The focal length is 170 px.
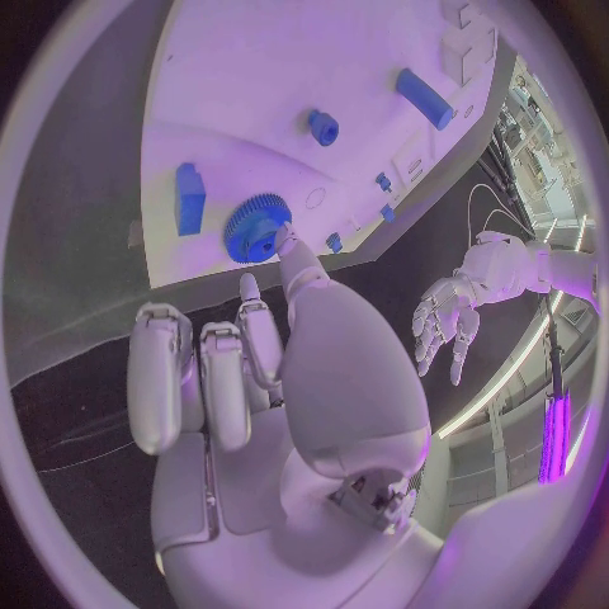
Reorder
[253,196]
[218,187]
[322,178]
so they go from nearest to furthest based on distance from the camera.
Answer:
[218,187], [253,196], [322,178]

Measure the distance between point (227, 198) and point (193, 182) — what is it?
0.132 feet

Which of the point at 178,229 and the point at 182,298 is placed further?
the point at 182,298

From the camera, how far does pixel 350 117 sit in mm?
81

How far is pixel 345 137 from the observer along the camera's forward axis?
0.314 ft

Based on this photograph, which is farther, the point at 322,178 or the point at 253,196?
the point at 322,178

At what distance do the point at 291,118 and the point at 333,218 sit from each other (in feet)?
0.50

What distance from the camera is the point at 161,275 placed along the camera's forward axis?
11.4 cm

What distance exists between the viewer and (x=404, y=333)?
88.8cm

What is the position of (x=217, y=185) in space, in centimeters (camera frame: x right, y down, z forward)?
(-5.1, -5.9, 8.9)

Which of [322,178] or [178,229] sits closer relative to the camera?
[178,229]

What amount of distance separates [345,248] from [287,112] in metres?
0.30

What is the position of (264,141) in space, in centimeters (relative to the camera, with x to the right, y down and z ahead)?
(-1.8, -6.7, 7.2)

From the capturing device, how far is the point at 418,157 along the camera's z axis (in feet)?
0.55

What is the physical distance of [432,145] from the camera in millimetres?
160

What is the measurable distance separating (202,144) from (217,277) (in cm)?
12.3

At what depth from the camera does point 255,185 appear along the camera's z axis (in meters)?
0.11

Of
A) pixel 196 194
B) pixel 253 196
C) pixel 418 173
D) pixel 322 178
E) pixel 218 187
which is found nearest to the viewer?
pixel 196 194

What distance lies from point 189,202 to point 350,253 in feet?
1.28

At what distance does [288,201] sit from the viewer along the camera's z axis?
14.0cm

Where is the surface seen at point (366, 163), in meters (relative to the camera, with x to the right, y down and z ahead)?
(0.068, -0.116, 0.145)

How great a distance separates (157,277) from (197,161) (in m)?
0.09

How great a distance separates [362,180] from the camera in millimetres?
171
